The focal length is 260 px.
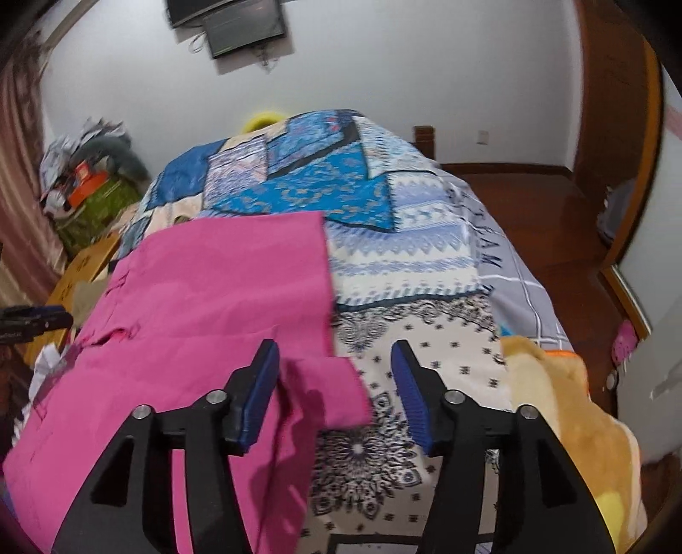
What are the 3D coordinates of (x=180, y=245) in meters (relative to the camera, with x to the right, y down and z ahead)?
(-0.183, -0.045, 0.276)

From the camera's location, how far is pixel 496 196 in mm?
1276

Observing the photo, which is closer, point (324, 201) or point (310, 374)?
point (310, 374)

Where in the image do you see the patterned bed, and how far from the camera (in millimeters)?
(427, 264), 274 millimeters

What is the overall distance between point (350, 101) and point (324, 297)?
4.450ft

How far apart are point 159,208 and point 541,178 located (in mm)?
2231

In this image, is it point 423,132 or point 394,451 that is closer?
point 394,451

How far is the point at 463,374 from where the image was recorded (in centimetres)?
16.7

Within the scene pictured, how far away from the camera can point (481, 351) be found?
17.1 cm

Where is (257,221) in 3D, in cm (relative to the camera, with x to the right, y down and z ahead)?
(-9.1, -7.4, 30.0)

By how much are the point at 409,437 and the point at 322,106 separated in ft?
4.840

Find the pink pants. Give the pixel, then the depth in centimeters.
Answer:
[204,289], 24.4 centimeters

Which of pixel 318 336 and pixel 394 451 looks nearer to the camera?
pixel 394 451

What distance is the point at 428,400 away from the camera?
75mm

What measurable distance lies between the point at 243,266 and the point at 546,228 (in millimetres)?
1502

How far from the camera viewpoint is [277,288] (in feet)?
0.803

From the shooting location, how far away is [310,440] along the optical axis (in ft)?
0.414

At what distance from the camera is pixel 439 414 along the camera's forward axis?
69 millimetres

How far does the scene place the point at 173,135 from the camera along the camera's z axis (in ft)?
3.913
